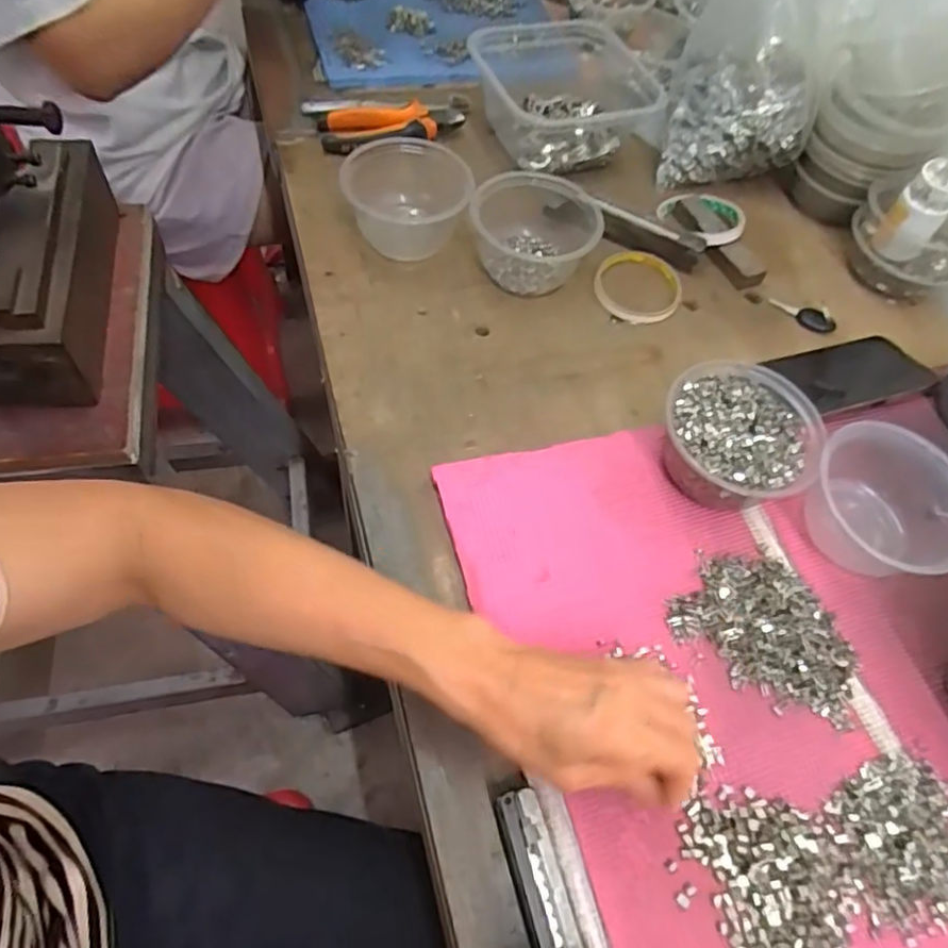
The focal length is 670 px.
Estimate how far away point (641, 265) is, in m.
0.629
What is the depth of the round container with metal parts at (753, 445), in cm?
50.4
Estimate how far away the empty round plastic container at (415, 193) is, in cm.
61.3
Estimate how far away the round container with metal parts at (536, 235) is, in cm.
61.7
